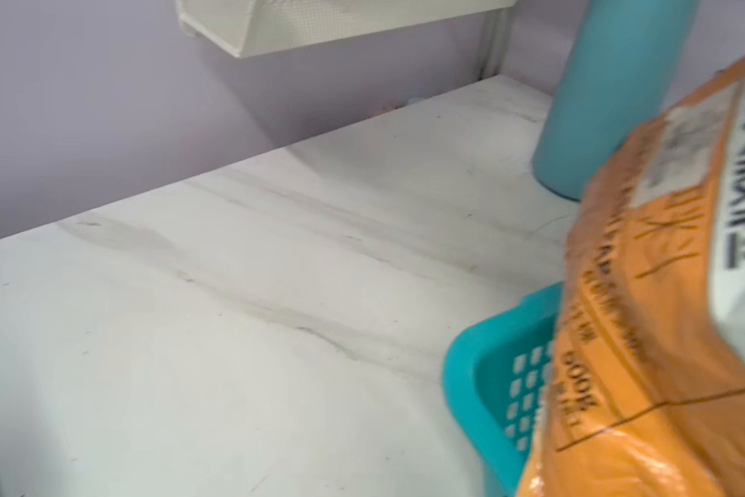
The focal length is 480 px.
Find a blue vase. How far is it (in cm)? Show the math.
Pixel: (641, 12)
Opposite edges: (576, 39), (672, 76)
Span in pixels = sqrt((672 - 576)**2 + (76 - 39)**2) = 103 px
True span ~ 8.4 cm
Depth = focal length * true span / span in pixels = 480 * 8.4 / 103 = 39.1 cm
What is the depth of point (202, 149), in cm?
52.1
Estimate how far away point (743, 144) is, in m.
0.112
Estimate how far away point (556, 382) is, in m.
0.142
